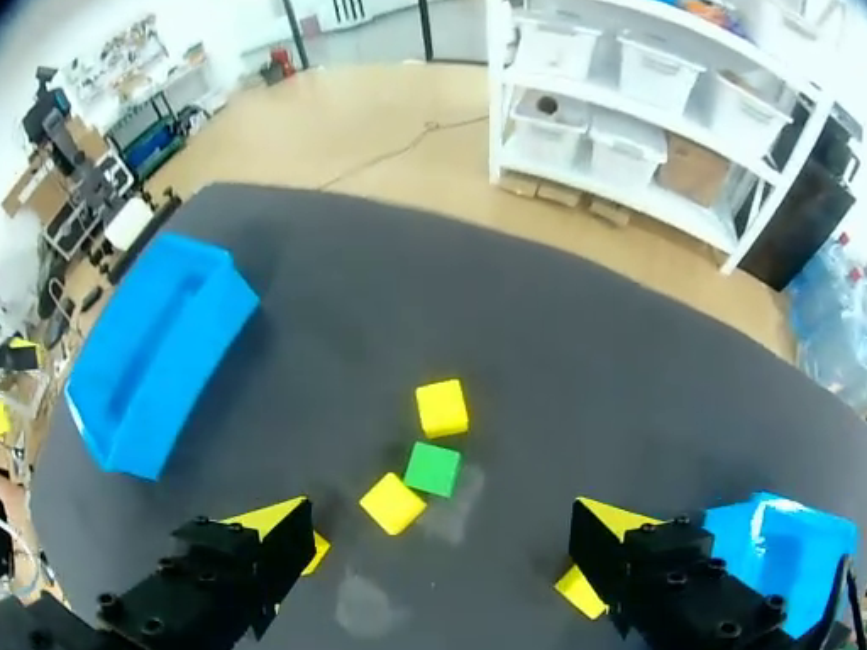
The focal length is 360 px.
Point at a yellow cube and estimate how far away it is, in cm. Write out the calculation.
Pixel: (390, 501)
Opposite edges: (374, 485), (412, 524)
Apparent size = √((412 − 374)² + (524 − 485)²) = 54 px
Real size ≈ 3.4 cm
Depth = focal length × real size / apparent size = 360 × 3.4 / 54 = 22.7 cm
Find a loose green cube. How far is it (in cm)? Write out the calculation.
Pixel: (430, 469)
Opposite edges: (408, 461), (457, 477)
Apparent size = √((457 − 408)² + (477 − 461)²) = 52 px
Real size ≈ 3.2 cm
Depth = focal length × real size / apparent size = 360 × 3.2 / 52 = 22.2 cm
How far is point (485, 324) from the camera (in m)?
0.291
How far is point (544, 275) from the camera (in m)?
0.307
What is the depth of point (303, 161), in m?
1.661
